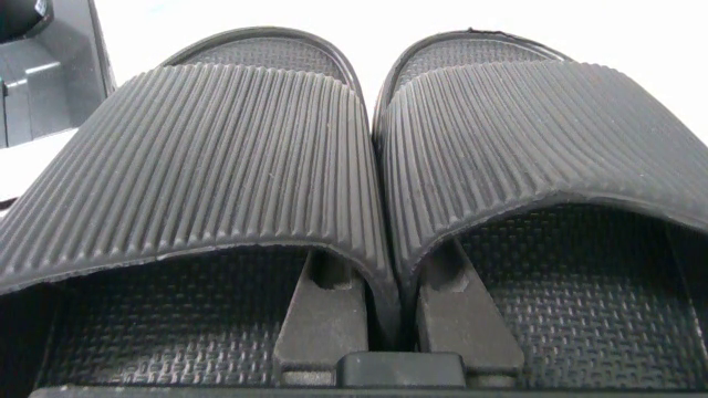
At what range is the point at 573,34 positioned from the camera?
1.127ft

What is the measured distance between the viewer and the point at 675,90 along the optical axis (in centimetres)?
30.7

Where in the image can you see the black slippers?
[366,165]

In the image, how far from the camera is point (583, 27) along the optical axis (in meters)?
0.346
